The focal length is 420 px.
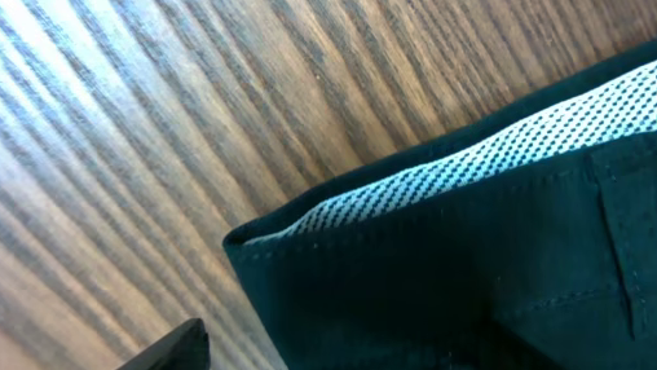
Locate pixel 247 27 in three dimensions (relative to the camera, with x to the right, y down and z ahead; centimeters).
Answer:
(-1.5, -3.0, 8.1)

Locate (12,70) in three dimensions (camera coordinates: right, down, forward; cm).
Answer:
(-6.3, -2.3, 8.5)

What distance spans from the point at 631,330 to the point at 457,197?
0.06 meters

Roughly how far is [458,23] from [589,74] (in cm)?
2.8

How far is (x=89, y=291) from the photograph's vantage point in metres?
0.10

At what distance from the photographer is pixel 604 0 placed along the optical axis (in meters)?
0.08

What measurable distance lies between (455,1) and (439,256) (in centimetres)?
5.2

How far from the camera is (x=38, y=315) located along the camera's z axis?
10.8 centimetres

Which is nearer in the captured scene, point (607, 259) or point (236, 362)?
point (607, 259)

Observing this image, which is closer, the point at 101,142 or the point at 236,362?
the point at 101,142

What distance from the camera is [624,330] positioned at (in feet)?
0.31

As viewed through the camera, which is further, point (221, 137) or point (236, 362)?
point (236, 362)

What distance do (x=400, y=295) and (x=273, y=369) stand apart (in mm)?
44

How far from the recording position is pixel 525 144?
0.08 metres

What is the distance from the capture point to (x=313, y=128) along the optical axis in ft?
0.29

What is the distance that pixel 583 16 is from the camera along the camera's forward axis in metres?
0.08

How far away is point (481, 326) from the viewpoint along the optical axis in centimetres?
9.2

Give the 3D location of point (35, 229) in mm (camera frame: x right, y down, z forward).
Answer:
(-67, 10, 98)

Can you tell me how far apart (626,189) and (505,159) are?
0.03 m

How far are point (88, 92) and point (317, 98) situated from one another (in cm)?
4.6

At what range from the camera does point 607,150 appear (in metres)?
0.08
